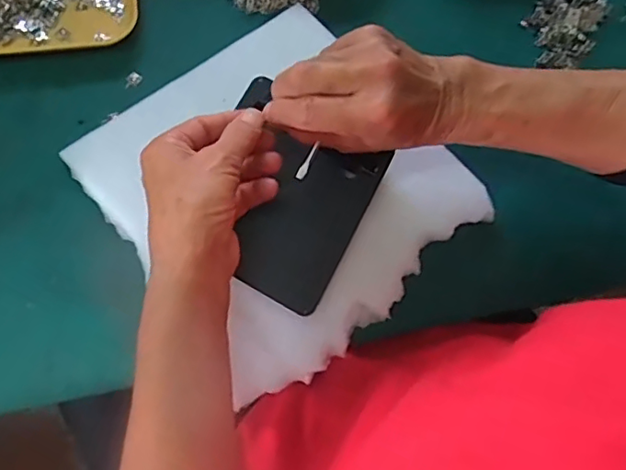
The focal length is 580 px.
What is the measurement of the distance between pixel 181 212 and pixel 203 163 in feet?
0.106

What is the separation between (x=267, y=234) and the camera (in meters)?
0.392

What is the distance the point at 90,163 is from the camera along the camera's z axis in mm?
383

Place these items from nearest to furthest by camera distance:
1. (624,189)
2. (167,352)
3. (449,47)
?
(167,352) → (624,189) → (449,47)

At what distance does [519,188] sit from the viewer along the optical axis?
16.97 inches

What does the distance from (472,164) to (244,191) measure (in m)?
0.168

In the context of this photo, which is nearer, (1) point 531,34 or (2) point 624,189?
(2) point 624,189

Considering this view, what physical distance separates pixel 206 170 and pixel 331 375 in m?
0.192

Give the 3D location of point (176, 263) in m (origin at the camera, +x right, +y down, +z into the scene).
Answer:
(-0.069, 0.014, 0.289)

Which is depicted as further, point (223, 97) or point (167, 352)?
point (223, 97)

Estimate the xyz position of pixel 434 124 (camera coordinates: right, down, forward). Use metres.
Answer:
(0.071, -0.068, 0.360)

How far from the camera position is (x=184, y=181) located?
0.984 ft

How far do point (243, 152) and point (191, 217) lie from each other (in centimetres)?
5.5

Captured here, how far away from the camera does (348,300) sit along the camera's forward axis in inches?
15.67

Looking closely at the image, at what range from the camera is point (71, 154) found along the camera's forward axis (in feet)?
1.259

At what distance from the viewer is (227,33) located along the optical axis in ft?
1.452

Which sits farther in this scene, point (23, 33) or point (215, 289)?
point (23, 33)

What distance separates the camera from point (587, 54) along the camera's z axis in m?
0.499

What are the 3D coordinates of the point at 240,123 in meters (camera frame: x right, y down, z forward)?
(-0.044, -0.067, 0.341)

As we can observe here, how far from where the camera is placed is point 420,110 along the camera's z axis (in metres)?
0.344

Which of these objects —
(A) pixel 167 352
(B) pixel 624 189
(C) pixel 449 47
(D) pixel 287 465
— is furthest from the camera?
(C) pixel 449 47

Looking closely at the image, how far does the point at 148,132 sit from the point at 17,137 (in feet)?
0.305

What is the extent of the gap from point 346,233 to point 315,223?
0.86 inches
